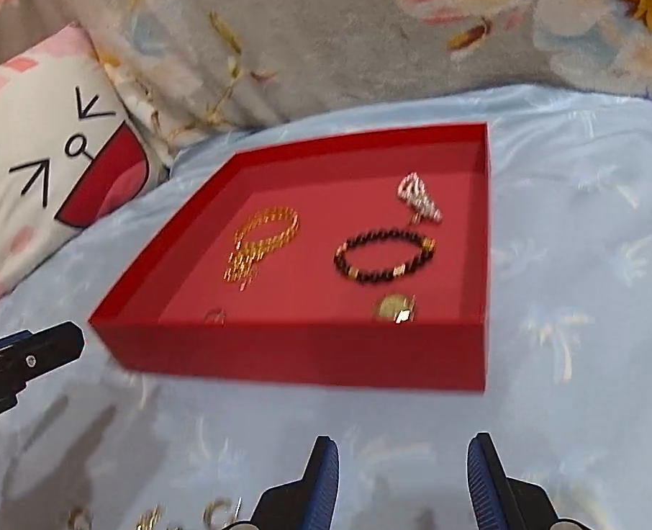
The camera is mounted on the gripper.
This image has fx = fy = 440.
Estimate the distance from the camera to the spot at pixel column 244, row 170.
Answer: Estimated at 44.5 cm.
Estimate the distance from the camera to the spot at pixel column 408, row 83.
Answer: Estimated at 48.9 cm.
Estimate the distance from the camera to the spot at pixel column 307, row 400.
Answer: Estimated at 22.4 cm.
